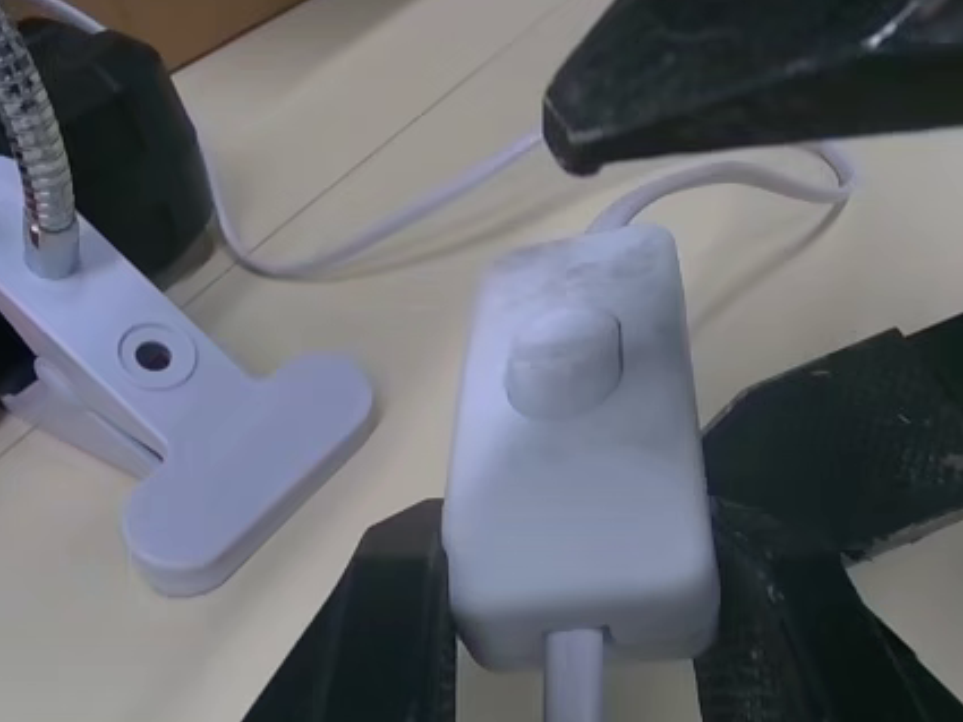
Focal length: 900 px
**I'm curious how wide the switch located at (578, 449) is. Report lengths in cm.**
Around 2.6 cm across.

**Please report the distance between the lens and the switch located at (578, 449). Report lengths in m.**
I'd say 0.089 m.

